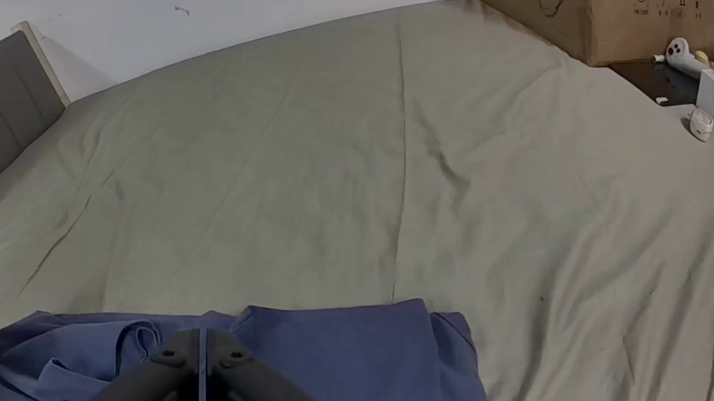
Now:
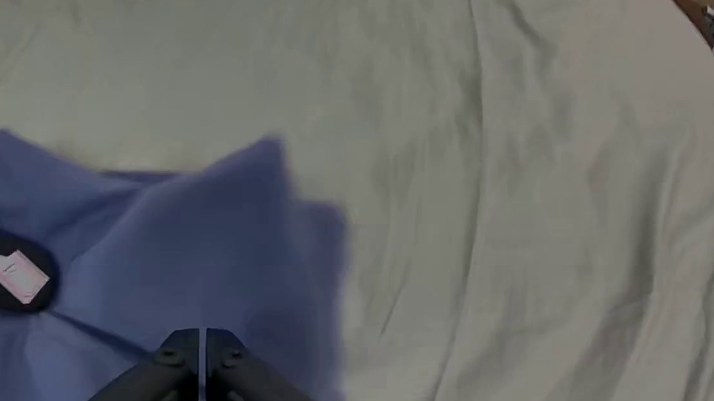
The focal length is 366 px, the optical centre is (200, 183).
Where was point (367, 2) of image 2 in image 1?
[326, 178]
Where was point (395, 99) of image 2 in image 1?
[335, 252]
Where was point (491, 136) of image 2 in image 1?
[403, 267]
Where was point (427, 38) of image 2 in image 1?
[365, 201]
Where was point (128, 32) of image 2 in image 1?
[158, 210]
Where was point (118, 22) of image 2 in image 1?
[151, 201]
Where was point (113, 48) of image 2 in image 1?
[147, 222]
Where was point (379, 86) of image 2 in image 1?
[326, 244]
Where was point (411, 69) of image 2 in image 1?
[350, 228]
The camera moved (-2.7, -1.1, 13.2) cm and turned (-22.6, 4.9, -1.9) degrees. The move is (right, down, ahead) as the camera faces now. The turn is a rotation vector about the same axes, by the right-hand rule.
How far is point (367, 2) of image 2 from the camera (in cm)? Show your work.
In image 1: (326, 178)
Lens distortion: too large to triangulate
Depth by eye: about 27.5 cm
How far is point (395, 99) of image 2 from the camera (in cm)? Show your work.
In image 1: (335, 252)
Lens distortion: too large to triangulate
Depth by eye: about 21.6 cm
